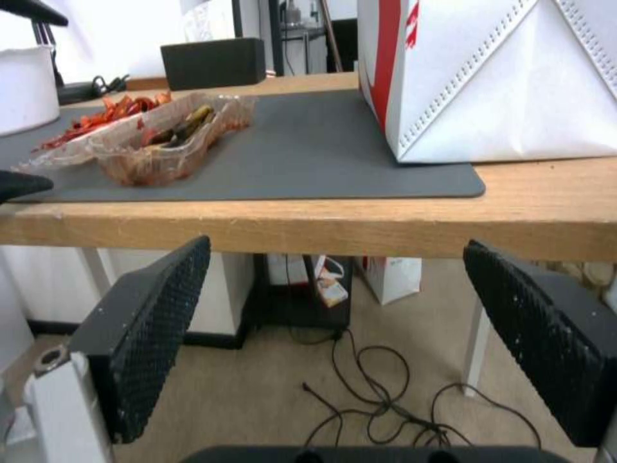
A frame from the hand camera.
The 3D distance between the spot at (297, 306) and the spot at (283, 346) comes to 0.13 m.
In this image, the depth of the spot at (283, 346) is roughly 1.22 m.
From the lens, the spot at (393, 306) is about 1.35 m away.
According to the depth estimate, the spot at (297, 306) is 1.28 m from the camera.
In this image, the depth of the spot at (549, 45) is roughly 0.23 m.
